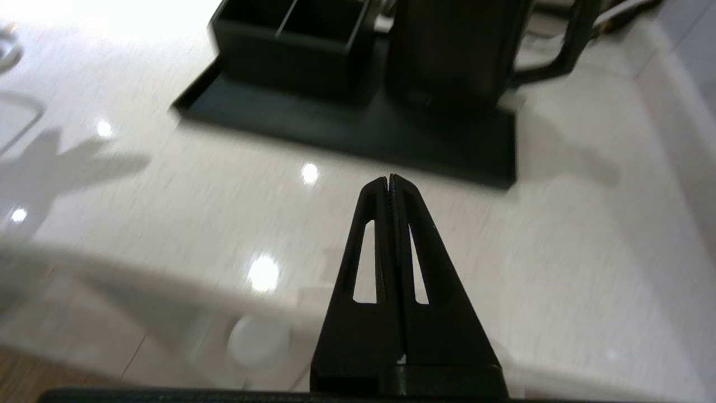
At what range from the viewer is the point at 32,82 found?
1.346 feet

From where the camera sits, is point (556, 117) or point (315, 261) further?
point (556, 117)

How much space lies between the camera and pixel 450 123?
1.264 ft

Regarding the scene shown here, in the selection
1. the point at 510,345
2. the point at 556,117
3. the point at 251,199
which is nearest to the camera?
the point at 510,345

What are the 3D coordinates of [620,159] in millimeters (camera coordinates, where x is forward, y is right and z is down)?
(377, 273, -47)

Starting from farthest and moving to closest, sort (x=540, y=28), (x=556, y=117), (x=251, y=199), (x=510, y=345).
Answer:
(x=540, y=28) → (x=556, y=117) → (x=251, y=199) → (x=510, y=345)

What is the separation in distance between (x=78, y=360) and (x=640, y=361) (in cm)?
138.8

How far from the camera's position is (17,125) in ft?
1.20

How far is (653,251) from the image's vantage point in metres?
0.31

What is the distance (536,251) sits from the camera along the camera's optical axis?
0.988 feet

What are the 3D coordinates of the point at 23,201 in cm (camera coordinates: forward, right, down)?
(30.3, -29.2, -0.2)

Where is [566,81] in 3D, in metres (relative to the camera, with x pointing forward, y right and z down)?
(0.465, 0.266, -0.160)

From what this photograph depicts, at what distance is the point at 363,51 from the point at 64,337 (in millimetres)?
1296

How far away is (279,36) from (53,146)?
0.25m

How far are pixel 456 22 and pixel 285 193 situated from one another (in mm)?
211

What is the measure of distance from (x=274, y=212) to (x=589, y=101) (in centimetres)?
40.3

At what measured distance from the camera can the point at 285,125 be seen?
1.241ft

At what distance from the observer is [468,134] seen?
0.38 m

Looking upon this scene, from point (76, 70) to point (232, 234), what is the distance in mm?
332

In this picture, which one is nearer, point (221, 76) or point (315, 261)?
point (315, 261)

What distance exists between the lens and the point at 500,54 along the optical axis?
0.33m

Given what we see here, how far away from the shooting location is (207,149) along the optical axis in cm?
34.9
